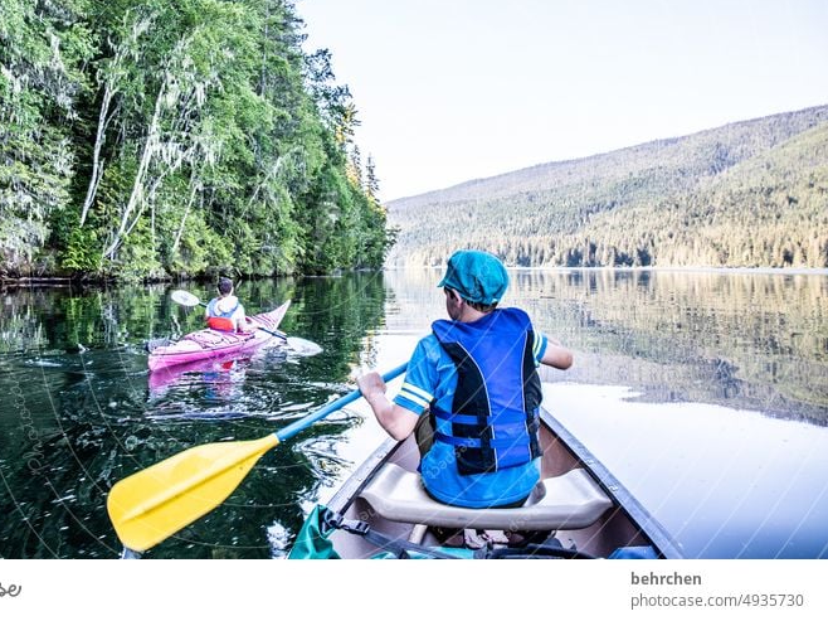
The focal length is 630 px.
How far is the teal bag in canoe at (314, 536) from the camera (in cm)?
188.1
